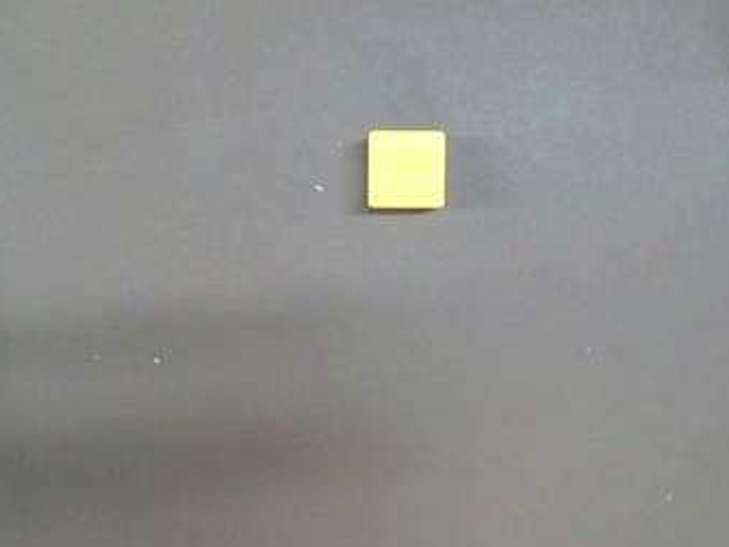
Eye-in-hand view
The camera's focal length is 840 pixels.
Input: Distance, the block located at (406, 170) to point (435, 233), in centimetres? Leave out the unit.
Output: 6.8
Input: please estimate depth for the block located at (406, 170)
In centimetres, please. Leave out the unit.
Output: 54.6
Input: What's the straight distance from point (461, 111) over to point (510, 420), in centimetres? Leave out the unit.
Output: 22.3
Input: Give me the range from the camera to point (461, 111). In centimetres, please. Leave out the unit.
Output: 58.9
Input: What's the z-distance of point (435, 233) from the camera, in centimetres? Leave out the unit.
Output: 59.7
Input: What is the distance between the camera and point (246, 198), in centimetres? Leave out the unit.
Output: 59.9
